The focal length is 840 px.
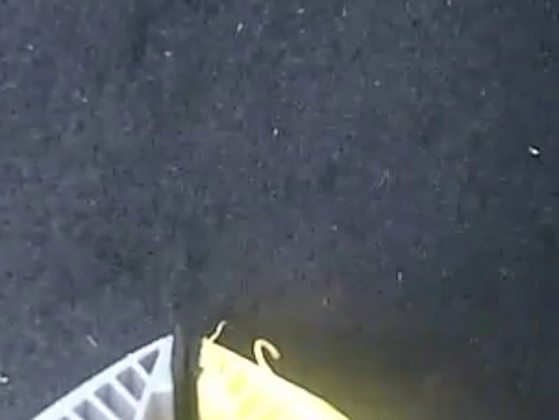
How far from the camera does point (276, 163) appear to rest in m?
0.14

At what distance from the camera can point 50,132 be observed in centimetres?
13.7

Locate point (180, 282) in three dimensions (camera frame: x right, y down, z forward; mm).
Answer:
(-16, 12, 137)

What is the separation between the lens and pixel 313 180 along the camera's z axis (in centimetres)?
13.9

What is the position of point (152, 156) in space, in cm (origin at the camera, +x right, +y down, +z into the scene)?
(-2.1, -0.9, 13.8)

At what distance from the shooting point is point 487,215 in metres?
0.14

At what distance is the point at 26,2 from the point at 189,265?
1.98 inches

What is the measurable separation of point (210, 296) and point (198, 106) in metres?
0.03

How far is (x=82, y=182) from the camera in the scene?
0.449 ft

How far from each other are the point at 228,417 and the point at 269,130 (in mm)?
50

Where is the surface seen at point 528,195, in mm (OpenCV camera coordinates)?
(41, -2, 140)

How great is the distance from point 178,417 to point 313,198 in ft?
0.14

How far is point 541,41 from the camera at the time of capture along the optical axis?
0.466 feet

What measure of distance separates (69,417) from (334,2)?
7.8 centimetres

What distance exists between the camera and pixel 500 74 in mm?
141

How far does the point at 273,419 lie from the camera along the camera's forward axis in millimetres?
107

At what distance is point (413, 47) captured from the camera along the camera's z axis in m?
0.14

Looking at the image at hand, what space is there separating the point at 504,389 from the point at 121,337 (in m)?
0.06
